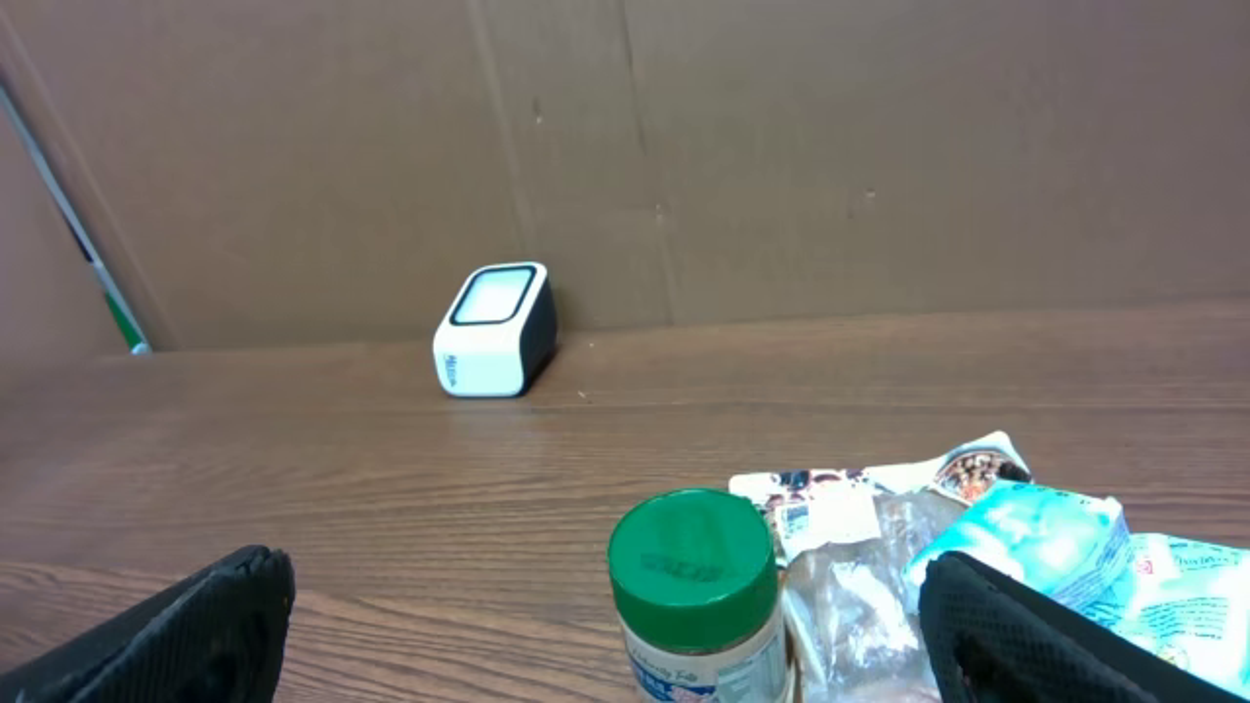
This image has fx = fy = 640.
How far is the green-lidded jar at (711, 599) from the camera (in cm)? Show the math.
Real size ≈ 6.1 cm
Endpoints: (619, 614), (779, 588)
Size in the image = √((779 − 619)² + (614 − 588)²) = 162 px
Depth = focal length × real size / size in the image = 640 × 6.1 / 162 = 24.1 cm
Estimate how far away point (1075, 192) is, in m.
0.51
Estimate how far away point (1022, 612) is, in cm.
7.3
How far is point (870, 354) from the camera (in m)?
0.53
